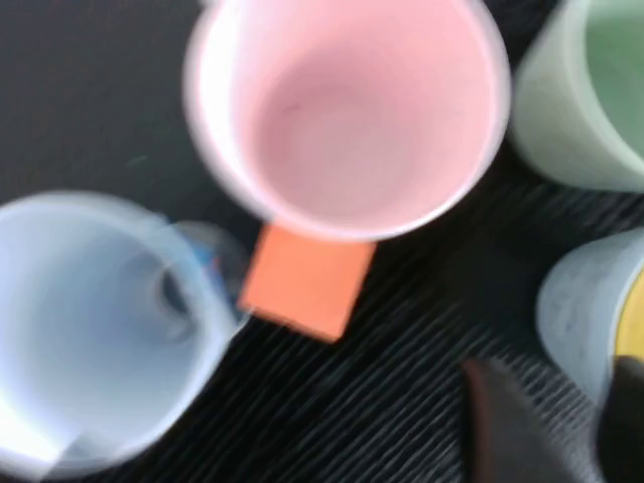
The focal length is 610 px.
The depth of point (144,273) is 22.5 cm.
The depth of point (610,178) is 20.5 cm.
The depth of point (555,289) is 23.1 cm.
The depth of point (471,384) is 10.4 cm.
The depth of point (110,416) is 13.8 cm.
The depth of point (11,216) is 12.7 cm.
